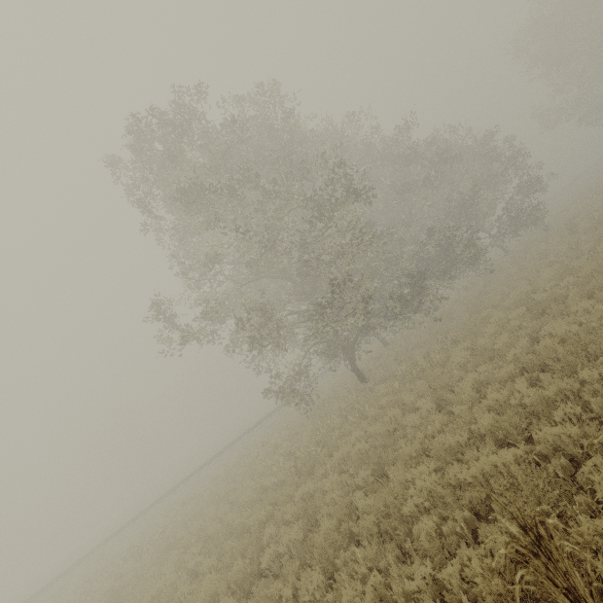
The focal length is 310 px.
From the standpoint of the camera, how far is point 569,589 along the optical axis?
9.25ft

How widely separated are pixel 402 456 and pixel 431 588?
136 inches

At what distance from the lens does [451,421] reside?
8.27 metres

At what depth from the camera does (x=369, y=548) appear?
5.60 metres

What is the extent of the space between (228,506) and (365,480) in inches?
310

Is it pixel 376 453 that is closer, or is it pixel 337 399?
pixel 376 453

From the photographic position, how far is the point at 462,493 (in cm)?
576

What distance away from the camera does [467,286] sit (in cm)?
2364

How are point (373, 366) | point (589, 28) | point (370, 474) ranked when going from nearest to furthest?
point (370, 474) → point (373, 366) → point (589, 28)

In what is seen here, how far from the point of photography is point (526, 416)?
666 cm

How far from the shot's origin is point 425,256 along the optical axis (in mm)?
19698

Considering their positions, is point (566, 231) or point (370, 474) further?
point (566, 231)

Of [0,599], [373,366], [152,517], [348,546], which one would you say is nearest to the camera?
[348,546]

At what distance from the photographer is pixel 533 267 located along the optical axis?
16.8 meters

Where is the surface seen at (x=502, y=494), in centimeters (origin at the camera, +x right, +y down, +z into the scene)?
(331, 318, 512)

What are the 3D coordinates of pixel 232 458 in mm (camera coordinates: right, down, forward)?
(-5239, 12011, 23706)

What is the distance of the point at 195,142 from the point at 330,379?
20703 millimetres

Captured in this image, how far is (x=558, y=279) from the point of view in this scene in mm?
12497

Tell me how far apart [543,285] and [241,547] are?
47.8 feet

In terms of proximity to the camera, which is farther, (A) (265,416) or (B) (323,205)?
(A) (265,416)
